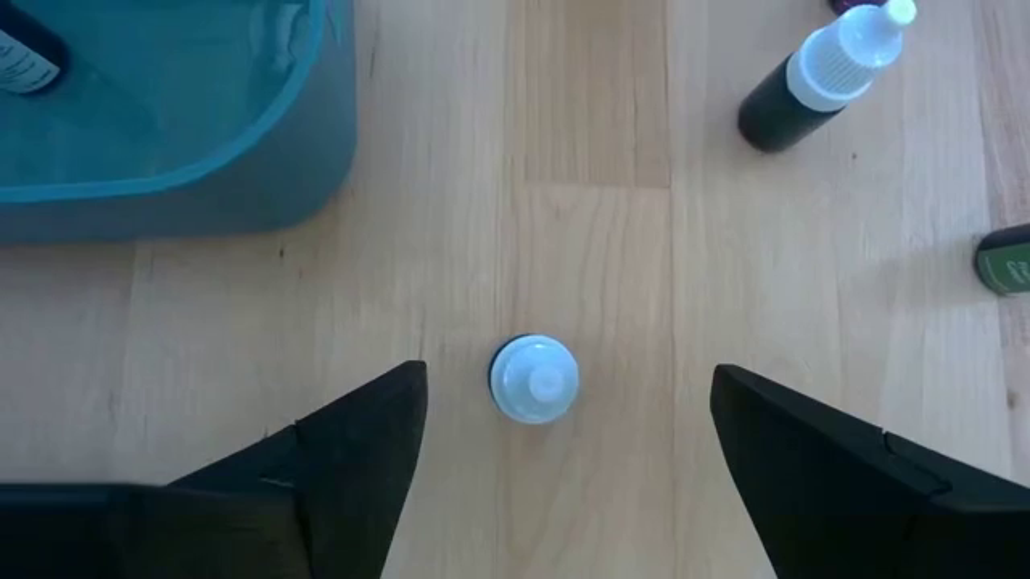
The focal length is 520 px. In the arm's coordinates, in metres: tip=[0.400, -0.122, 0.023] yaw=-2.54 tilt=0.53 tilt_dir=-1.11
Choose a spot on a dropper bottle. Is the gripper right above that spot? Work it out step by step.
Dropper bottle: pixel (531, 381)
Spot straight below the gripper: (567, 385)
Offset right in the image ≈ -0.009 m
Offset up in the image ≈ 0.000 m
Image right, in the arm's axes = (cos(yaw), sin(yaw)) = (cos(-2.54), sin(-2.54)) = (-0.824, -0.566)
Image up, in the arm's axes = (-sin(yaw), cos(yaw)) = (0.566, -0.824)
Move = offset right · image right + offset up · image up = -0.009 · (-0.824, -0.566) + 0.000 · (0.566, -0.824) = (0.007, 0.005) m
New position = tip + move = (0.400, -0.122) + (0.007, 0.005) = (0.407, -0.117) m
Length of the move = √(0.007² + 0.005²) = 0.009 m
Lined up (within 0.02 m)? 0.009 < 0.02, so yes
